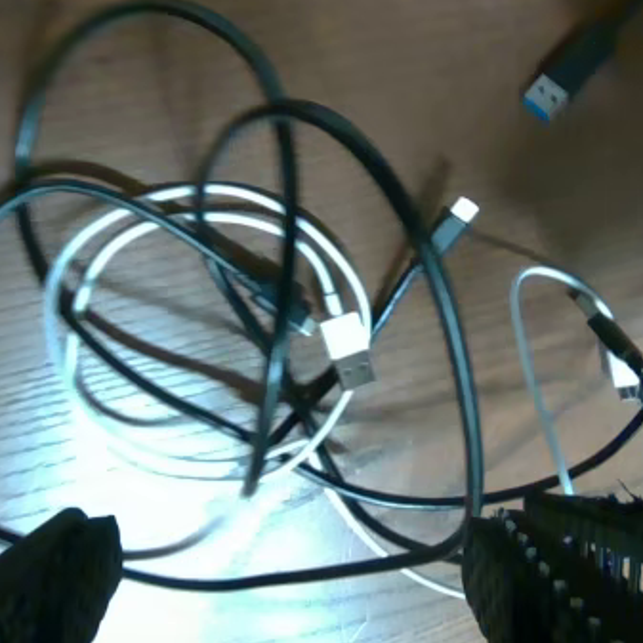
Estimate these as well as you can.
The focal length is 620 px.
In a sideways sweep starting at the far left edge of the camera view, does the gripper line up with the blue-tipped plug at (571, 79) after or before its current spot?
after
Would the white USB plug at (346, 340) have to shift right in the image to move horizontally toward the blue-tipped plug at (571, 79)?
yes
